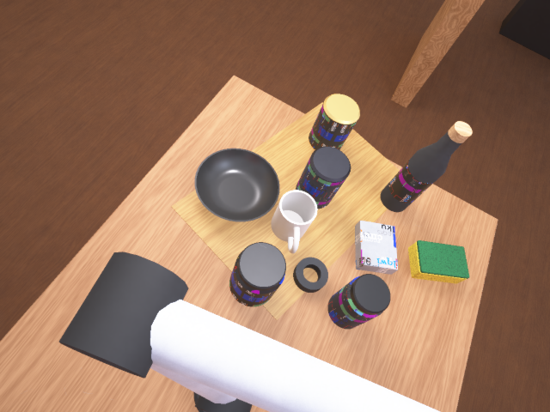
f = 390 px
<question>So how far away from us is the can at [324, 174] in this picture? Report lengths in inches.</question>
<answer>26.1 inches</answer>
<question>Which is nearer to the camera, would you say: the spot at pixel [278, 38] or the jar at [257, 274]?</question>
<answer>the jar at [257, 274]</answer>
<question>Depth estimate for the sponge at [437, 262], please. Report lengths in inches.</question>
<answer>28.1 inches</answer>
